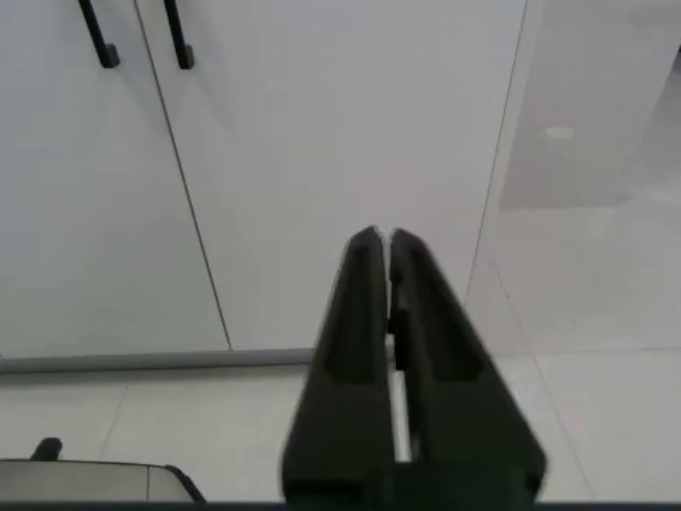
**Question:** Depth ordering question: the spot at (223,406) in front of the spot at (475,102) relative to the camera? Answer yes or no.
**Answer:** No.

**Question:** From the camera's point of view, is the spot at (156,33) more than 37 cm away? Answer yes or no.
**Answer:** Yes.

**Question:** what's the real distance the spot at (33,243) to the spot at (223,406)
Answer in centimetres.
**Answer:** 39.9 cm.

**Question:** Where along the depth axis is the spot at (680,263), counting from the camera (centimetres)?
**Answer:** 103.1 cm.

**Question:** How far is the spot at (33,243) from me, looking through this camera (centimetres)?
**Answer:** 63.5 cm.

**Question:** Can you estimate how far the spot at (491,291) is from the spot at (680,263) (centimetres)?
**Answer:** 46.6 cm.

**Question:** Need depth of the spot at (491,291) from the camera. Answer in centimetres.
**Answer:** 97.5 cm.

